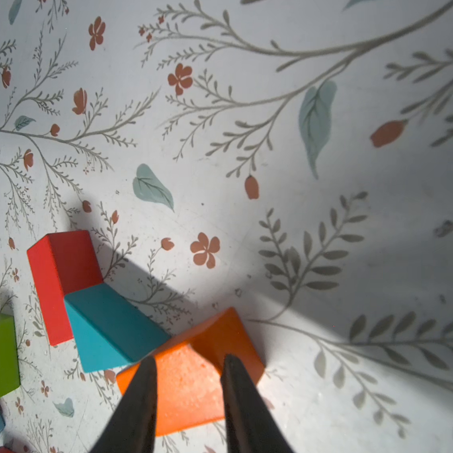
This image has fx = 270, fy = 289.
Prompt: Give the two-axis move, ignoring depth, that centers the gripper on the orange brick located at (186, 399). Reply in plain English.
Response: Slide 0.1 inches to the left and 0.7 inches down.

